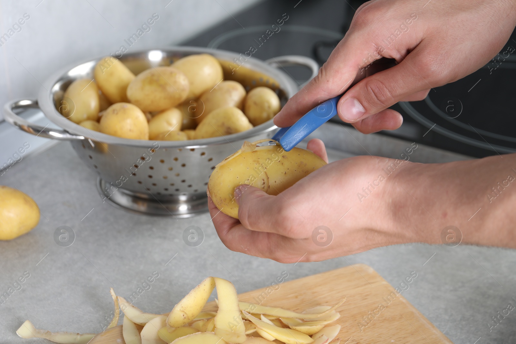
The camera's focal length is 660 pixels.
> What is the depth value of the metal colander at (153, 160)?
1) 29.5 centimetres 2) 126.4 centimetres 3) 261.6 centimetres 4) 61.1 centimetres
4)
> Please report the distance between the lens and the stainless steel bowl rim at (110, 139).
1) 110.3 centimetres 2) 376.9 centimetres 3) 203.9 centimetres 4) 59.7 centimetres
4)
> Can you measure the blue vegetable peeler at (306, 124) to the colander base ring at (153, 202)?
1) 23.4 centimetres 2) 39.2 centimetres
1)
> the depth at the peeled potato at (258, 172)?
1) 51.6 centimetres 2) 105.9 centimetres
1)
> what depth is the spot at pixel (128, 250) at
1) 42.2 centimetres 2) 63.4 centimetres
2)
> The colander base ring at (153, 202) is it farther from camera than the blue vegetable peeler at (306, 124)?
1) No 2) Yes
2)
